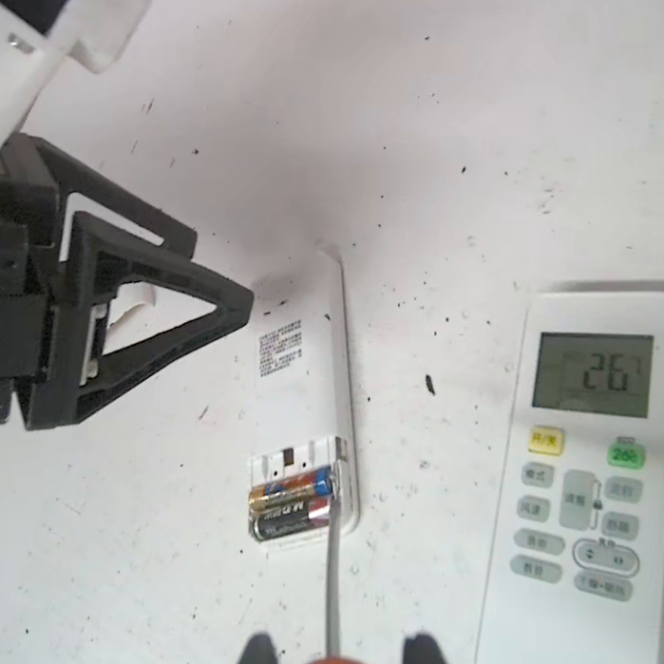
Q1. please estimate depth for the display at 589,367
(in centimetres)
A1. 22.3cm, roughly.

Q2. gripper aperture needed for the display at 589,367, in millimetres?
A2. Approximately 26mm.

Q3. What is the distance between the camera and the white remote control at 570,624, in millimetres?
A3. 194mm.

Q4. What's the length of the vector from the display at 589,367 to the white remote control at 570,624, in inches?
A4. It's about 3.1in.

